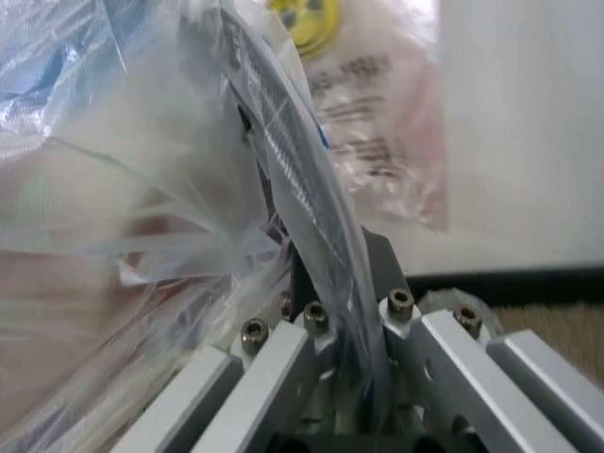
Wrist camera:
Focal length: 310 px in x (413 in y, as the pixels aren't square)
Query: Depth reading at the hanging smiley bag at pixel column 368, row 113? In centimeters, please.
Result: 32.4
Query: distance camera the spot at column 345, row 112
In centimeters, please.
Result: 34.4
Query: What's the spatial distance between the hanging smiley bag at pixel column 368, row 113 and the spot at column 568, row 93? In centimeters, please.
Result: 21.3
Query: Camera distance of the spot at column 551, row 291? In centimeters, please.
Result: 41.2
